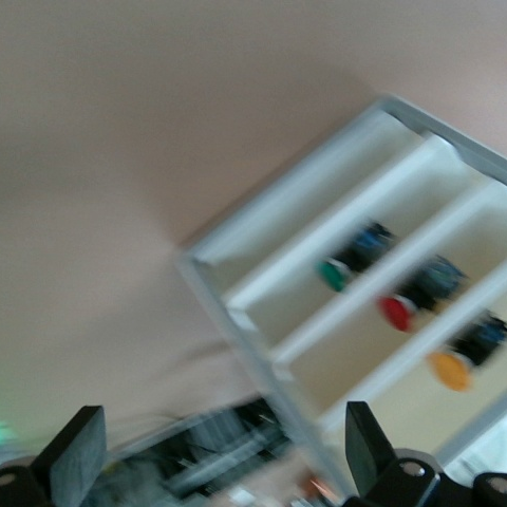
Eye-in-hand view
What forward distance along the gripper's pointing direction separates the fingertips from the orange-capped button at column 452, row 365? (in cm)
19.2
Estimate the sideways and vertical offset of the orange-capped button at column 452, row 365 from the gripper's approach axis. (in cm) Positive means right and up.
(18.6, -5.0)
